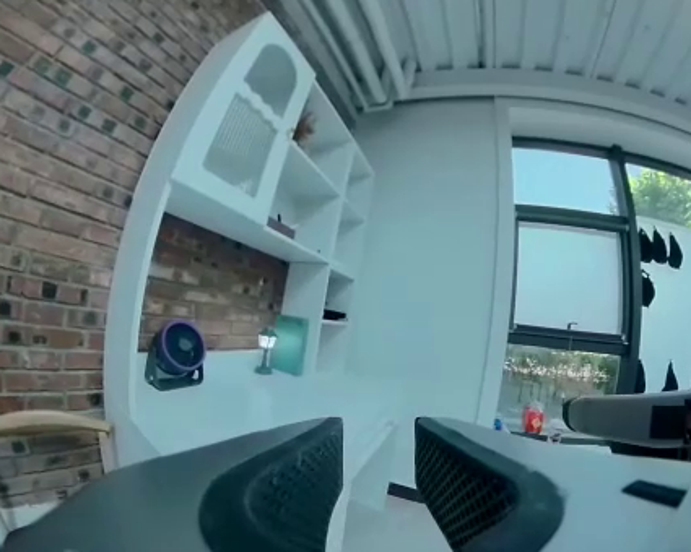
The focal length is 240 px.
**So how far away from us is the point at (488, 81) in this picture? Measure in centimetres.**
Around 130.4 centimetres.

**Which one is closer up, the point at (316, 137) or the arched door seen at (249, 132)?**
It's the arched door seen at (249, 132).

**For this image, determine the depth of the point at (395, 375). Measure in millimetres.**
Depth: 1223 millimetres.

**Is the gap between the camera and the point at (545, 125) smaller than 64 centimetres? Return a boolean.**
False

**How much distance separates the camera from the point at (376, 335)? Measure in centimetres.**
That's 131.4 centimetres.

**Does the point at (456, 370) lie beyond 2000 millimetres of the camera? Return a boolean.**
False

